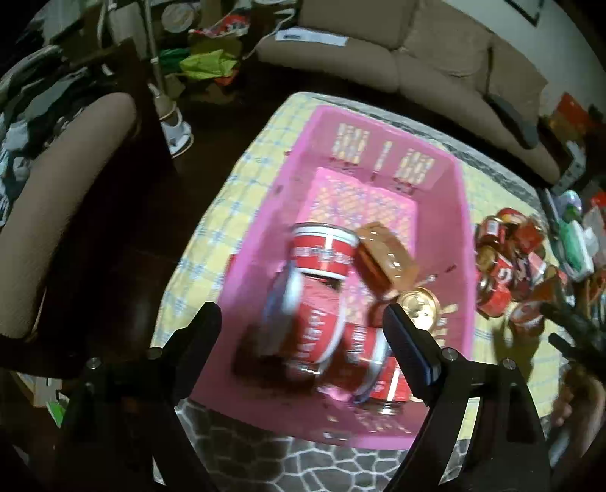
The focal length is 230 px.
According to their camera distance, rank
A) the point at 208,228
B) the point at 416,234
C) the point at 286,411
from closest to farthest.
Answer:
the point at 286,411 < the point at 208,228 < the point at 416,234

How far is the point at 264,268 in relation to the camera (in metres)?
0.18

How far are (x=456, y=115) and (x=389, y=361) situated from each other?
1.03 m

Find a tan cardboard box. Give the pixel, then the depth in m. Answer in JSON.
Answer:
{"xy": [386, 254], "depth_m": 0.225}

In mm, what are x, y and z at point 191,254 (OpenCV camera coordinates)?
(-128, 11, 251)

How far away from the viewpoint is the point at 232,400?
11.9 centimetres

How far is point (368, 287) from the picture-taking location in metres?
0.25

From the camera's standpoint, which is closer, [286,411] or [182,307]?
[286,411]

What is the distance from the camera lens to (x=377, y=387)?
0.17 metres

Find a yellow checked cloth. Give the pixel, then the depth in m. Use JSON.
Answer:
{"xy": [212, 242], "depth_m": 0.258}

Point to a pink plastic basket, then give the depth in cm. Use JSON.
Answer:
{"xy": [459, 212], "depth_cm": 21.1}

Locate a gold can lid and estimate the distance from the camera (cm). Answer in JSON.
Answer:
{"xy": [419, 305], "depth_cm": 18.8}

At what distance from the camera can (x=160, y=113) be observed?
2.312 feet

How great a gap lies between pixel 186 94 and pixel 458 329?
4.917ft

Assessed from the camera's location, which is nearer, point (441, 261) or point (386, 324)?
point (386, 324)

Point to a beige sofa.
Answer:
(435, 49)

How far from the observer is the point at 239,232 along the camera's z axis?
26.7cm

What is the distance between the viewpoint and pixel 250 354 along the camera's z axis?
0.567 feet

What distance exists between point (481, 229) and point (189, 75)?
1298mm

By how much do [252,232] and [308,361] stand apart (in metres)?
0.10

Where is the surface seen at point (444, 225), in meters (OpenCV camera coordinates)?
(0.166, -0.022, 0.235)

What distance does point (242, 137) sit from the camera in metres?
0.93
